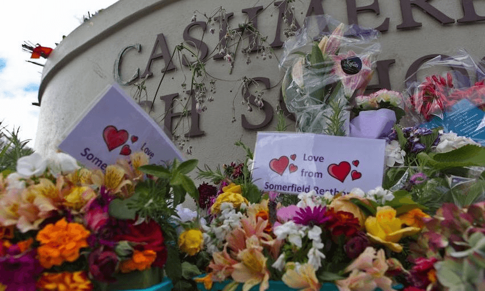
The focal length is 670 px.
In this image, the depth of the cellophane flower wrap @ (327,72) is roughly 67.3 inches.
The card with red hearts @ (317,163) appears at a camera distance of 55.2 inches.
The point at (320,226) has a depth from the camera of 45.2 inches.
The red flower @ (146,239) appears at a camera distance of 44.1 inches.
The yellow flower @ (388,228) appears at a camera distance of 44.6 inches.
The range from the camera to the orange marigold @ (61,242) is 41.3 inches.
Going straight from the point at (342,217) to the card with red hearts @ (317,163) covers 11.0 inches.
